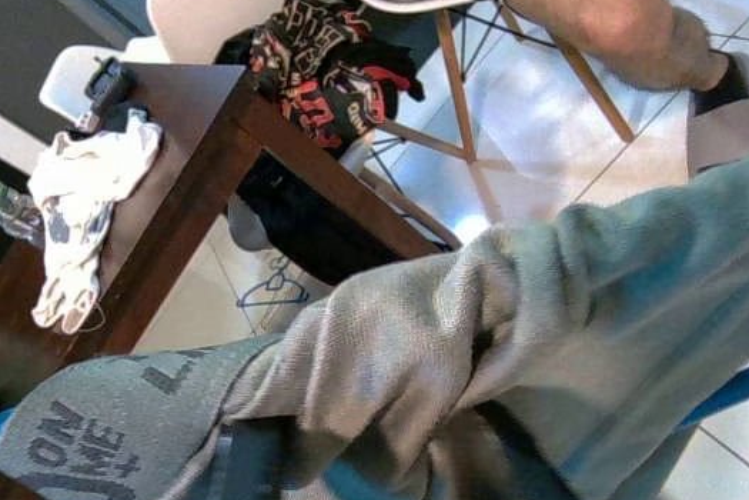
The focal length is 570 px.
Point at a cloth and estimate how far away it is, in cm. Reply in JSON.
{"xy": [82, 176], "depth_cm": 78.4}
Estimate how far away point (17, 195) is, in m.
1.052
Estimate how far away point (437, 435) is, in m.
0.086
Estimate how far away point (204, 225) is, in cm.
69.0
